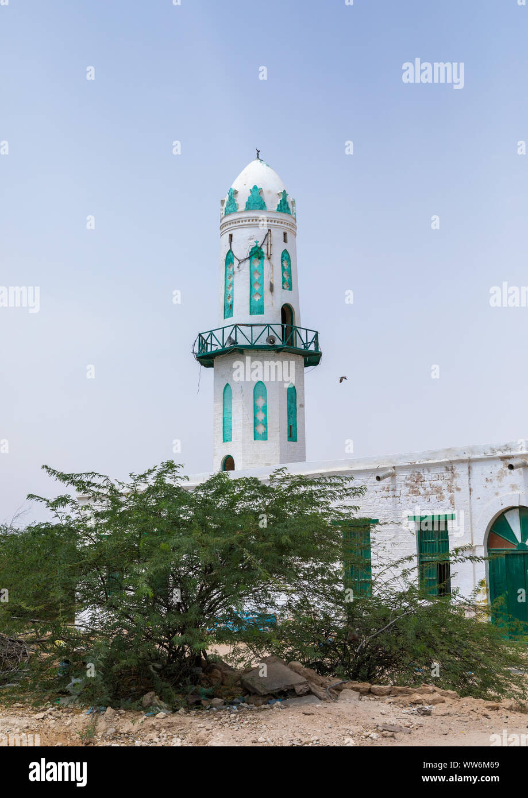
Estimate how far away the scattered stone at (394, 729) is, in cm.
805.5
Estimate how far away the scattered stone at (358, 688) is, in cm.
995.3
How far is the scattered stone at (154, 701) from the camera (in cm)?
900.8
